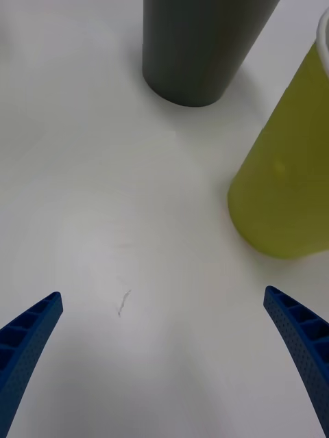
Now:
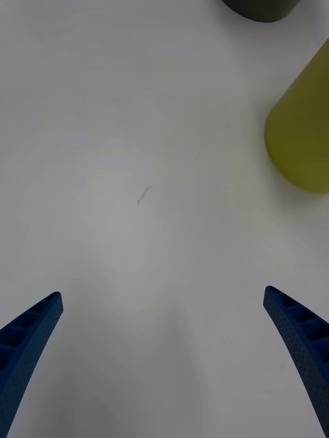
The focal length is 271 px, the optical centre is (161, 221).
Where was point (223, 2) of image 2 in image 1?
[162, 95]
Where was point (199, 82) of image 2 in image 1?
[155, 174]
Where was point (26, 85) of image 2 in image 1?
out of view
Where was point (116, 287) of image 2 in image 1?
[109, 427]
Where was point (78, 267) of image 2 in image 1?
[62, 414]
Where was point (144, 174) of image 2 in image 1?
[118, 285]
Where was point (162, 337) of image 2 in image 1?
out of view
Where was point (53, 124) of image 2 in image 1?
[14, 254]
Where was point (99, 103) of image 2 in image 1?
[59, 221]
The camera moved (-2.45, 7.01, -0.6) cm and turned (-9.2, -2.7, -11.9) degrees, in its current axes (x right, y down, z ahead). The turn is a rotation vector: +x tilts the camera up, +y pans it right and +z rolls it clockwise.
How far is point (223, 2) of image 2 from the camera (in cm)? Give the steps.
Match in image 1: (162, 95)
Lens distortion: too large to triangulate
Estimated depth ≈ 41.7 cm
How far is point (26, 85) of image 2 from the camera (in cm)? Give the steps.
Match in image 1: out of view, so can't triangulate
Estimated depth ≈ 31.7 cm
